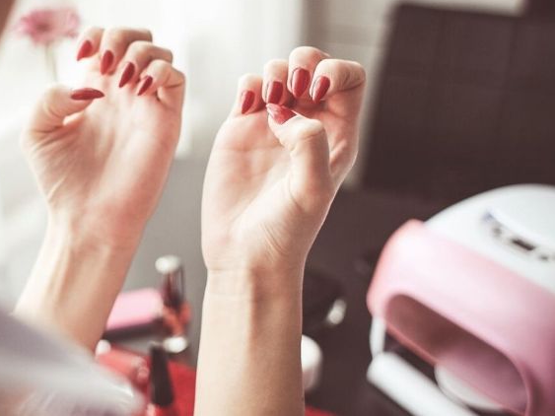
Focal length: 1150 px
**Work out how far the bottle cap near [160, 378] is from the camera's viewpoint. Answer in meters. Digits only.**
0.663

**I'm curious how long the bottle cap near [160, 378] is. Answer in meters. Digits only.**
0.037

